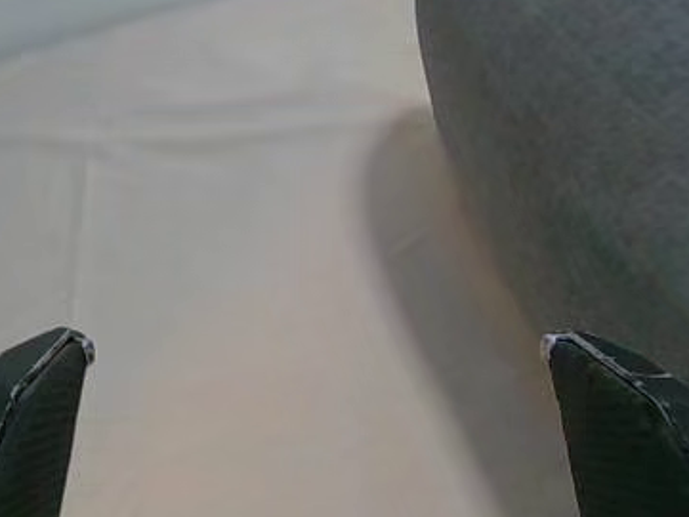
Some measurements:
Work out how far the spot at pixel <247, 264> is from the camera's viewpoint. Measure in inches. Digits only. -> 18.9
does the spot at pixel <44, 365> exceed 7 inches in distance from the camera
Answer yes or no. -> No
The spot at pixel <73, 411> or the spot at pixel <579, 58>: which one is nearer the camera? -> spot at pixel <73, 411>
From this vantage point, how far off is the spot at pixel <31, 464>? Measure in inches. Digits only. -> 3.3
how far between the spot at pixel <161, 199> and the spot at pixel <44, 365>
Measure in inches. Digits only. -> 19.3
